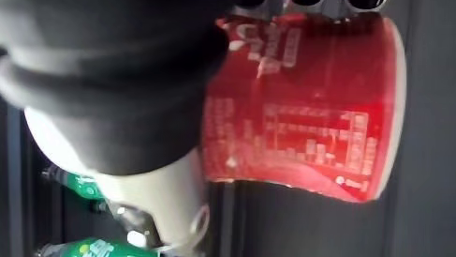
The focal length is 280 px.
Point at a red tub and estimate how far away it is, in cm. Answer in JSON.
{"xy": [308, 109], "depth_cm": 9.1}
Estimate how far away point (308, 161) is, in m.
0.09
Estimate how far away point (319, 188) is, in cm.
9.8
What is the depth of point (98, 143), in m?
0.06
